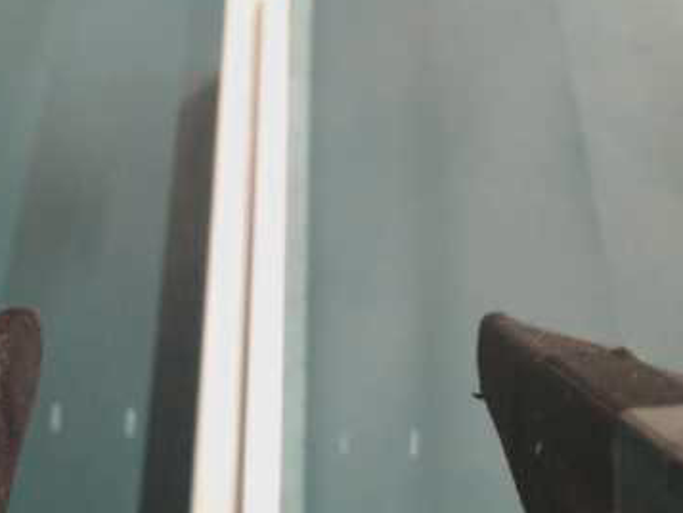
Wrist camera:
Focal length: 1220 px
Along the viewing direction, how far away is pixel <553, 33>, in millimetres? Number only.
680
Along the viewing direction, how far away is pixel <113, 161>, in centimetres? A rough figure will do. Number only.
57
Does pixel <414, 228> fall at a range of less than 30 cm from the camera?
nope
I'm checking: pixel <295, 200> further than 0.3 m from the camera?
yep
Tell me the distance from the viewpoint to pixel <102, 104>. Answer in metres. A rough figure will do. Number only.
0.59
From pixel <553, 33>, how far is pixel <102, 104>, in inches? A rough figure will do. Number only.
10
